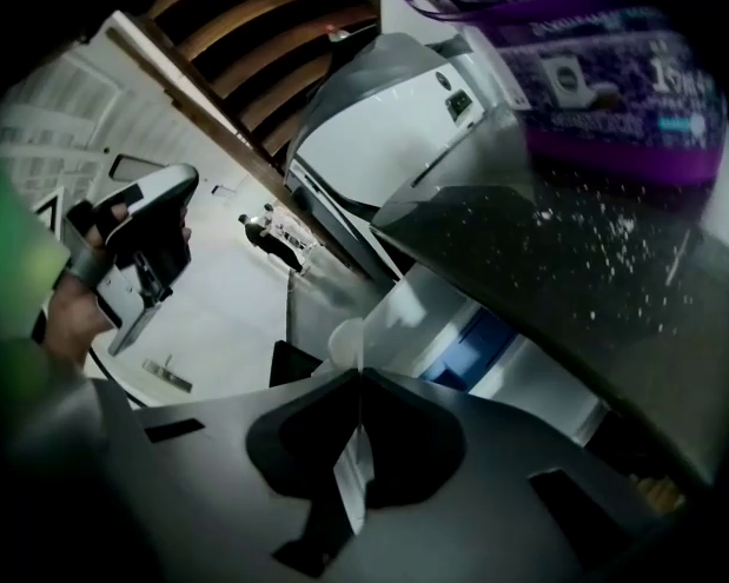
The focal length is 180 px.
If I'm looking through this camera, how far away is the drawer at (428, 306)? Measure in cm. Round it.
About 13 cm
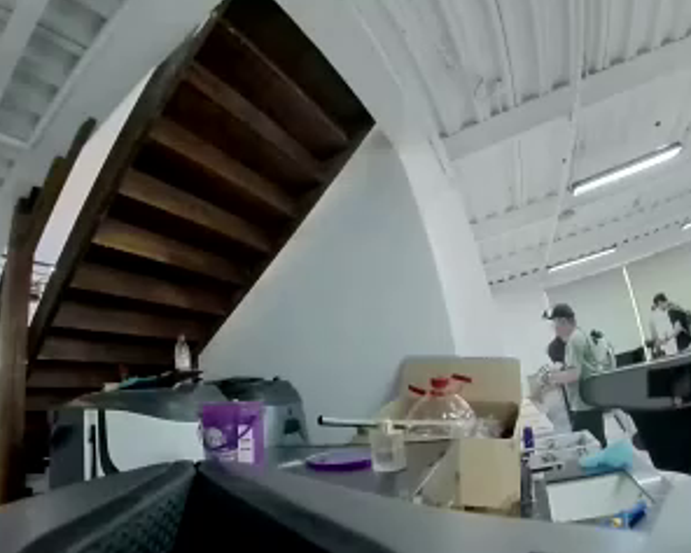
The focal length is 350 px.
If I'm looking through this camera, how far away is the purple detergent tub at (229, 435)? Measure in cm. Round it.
About 69 cm
